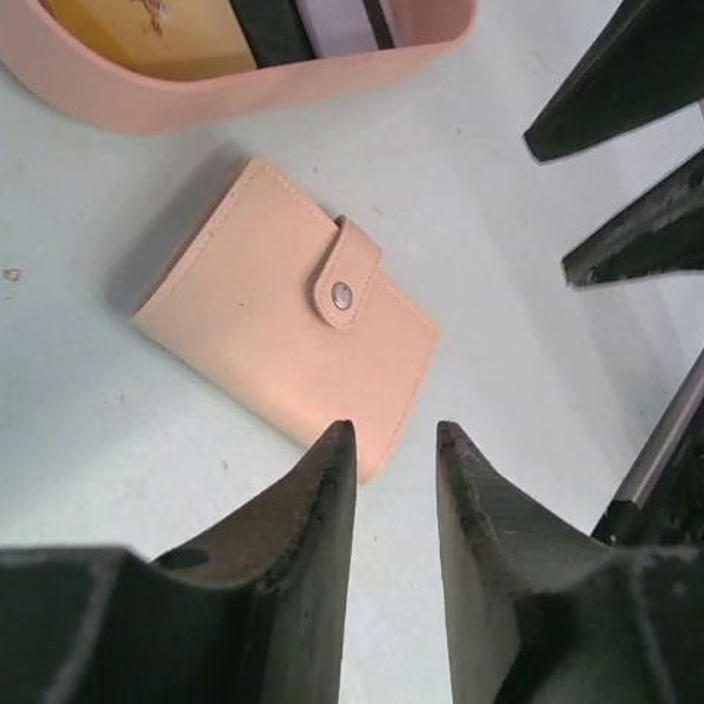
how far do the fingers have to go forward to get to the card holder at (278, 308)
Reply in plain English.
Along where the gripper points, the separation between its tips and the card holder at (278, 308) is 7 centimetres.

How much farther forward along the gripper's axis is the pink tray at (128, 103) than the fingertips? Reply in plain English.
Along the gripper's pointing direction, the pink tray lies ahead of the fingertips by 9 centimetres.

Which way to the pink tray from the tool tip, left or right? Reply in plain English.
In this image, the pink tray sits on the gripper's left.

